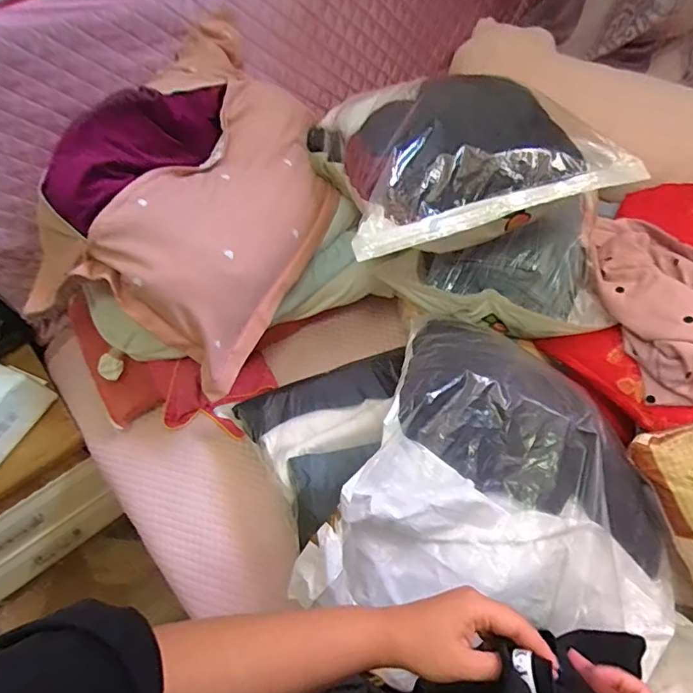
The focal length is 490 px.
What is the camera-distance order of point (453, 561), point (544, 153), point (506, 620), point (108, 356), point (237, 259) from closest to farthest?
1. point (506, 620)
2. point (453, 561)
3. point (544, 153)
4. point (237, 259)
5. point (108, 356)

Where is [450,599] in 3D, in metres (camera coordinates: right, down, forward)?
(0.081, 0.199, 0.367)

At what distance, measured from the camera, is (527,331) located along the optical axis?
887 millimetres

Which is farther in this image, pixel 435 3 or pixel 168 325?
pixel 435 3

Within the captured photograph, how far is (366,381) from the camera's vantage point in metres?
0.84

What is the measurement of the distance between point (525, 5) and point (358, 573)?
1470 millimetres

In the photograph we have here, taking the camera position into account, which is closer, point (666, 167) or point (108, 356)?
point (108, 356)

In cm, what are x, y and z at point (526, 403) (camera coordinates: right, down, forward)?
(24.4, 7.8, 64.4)

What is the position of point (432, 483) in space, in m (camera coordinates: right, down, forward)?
(0.114, 0.180, 0.623)

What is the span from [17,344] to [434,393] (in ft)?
3.11

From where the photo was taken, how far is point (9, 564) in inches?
42.89

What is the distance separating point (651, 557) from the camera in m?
0.65

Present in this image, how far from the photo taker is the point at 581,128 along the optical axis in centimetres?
76.5

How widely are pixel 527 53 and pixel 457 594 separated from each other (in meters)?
1.28

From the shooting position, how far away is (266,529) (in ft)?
2.63

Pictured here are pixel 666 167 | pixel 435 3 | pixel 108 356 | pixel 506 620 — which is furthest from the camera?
pixel 435 3

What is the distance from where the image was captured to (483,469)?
2.062ft

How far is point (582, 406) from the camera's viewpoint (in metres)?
0.65

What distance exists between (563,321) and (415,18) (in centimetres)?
80.3

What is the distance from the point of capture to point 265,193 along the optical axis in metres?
0.86

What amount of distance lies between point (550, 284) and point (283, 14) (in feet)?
2.42

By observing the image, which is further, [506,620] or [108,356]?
[108,356]

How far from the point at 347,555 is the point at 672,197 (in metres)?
0.94
